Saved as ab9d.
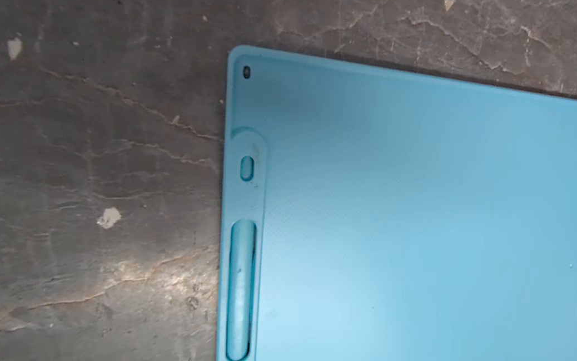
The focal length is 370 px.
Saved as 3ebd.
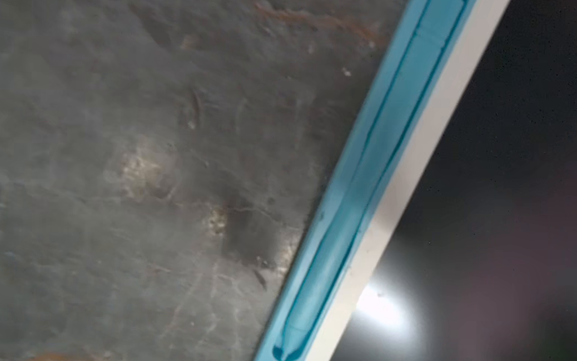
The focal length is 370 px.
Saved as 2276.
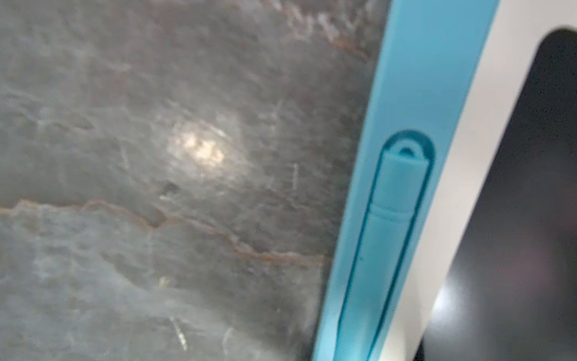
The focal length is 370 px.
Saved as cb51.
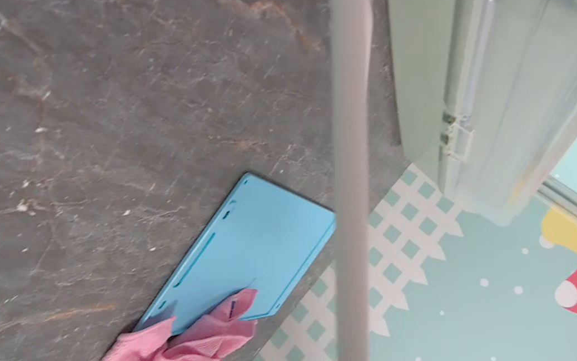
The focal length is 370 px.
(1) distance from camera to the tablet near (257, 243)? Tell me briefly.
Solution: 17.7 in or so.
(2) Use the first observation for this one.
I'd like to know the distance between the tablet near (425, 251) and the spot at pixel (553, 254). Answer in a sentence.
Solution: The distance is about 3.7 in.
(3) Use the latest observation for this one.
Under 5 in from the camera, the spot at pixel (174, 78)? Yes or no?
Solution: No.
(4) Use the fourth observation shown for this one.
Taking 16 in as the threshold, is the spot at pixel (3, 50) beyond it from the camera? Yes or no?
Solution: No.
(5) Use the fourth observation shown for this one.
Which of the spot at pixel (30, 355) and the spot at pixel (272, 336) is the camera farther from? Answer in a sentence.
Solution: The spot at pixel (272, 336) is more distant.
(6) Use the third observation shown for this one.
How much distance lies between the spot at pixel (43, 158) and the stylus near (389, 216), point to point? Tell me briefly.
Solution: About 2.7 in.
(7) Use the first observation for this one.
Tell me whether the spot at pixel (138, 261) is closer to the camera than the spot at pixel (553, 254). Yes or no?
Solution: Yes.
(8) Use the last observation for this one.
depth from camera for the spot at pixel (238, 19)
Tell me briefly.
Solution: Around 10.5 in.
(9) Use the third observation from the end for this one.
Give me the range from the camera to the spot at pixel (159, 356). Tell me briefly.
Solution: Close to 5.3 in.
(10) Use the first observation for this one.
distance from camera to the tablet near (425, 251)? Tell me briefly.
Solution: 7.3 in.
